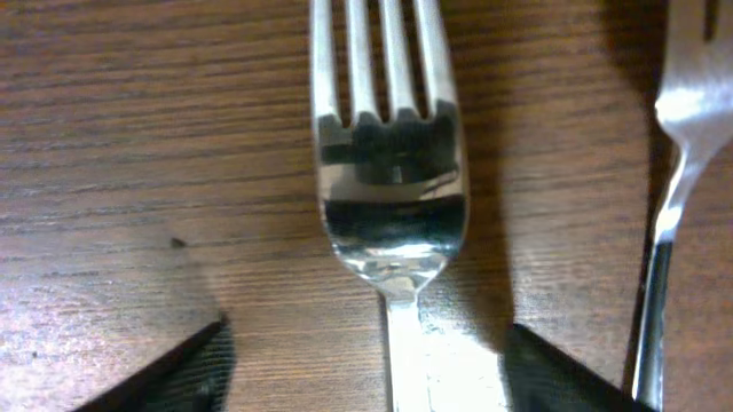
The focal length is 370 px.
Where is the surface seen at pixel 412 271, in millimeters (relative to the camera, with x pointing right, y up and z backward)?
(10, -13, -73)

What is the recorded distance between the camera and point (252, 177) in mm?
83

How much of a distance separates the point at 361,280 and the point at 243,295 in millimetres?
30

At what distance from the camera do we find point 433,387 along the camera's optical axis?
0.104 m

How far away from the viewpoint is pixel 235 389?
0.342 ft

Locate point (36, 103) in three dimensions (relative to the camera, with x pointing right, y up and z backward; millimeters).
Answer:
(-68, 21, -77)

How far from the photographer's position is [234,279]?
0.301 ft

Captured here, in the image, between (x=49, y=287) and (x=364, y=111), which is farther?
(x=49, y=287)

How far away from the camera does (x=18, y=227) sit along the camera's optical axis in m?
0.087

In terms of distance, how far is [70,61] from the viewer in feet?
0.242

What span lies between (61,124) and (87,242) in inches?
1.10

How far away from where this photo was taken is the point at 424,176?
0.212 feet

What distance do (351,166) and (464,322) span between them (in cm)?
5.7

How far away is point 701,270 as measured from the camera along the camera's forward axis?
9.2cm

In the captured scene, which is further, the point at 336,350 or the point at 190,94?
the point at 336,350

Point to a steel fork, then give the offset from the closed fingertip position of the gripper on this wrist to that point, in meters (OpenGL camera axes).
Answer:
[389, 218], offset (0.005, 0.032, 0.029)

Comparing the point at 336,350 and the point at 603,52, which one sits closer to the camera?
the point at 603,52

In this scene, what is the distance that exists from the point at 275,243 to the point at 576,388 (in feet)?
0.217
